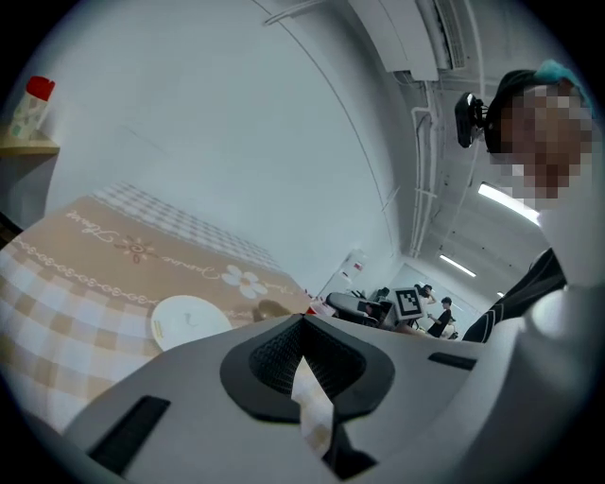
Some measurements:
Is the surface at <287, 203> nearer to the point the photo was taken from than the surface at <417, 311>? Yes or no?

no

Work out how far the surface at <385, 228> is from the camera's viewpoint. (Unit: inches)

95.0 in

Please identify which of the surface at <213, 290> and the surface at <339, 256> is nearest the camera.

the surface at <213, 290>

How far is the surface at <247, 313> from me, looking through this camera (inches)?

13.9 in

Depth reading at the surface at <335, 117> (inches)?

38.0 in

